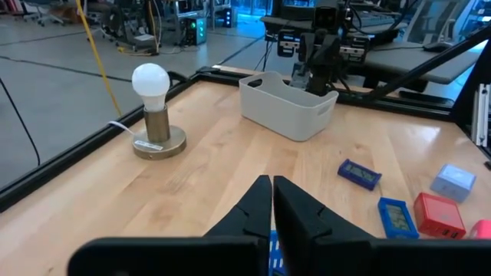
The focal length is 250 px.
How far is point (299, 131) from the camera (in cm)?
50.3
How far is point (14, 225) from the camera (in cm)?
30.6
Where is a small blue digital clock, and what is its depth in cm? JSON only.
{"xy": [400, 228], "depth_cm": 32.1}
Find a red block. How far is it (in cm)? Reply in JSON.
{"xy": [439, 219], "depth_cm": 31.9}
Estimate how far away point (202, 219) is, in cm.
33.2
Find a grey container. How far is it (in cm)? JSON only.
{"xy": [287, 110], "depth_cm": 49.3}
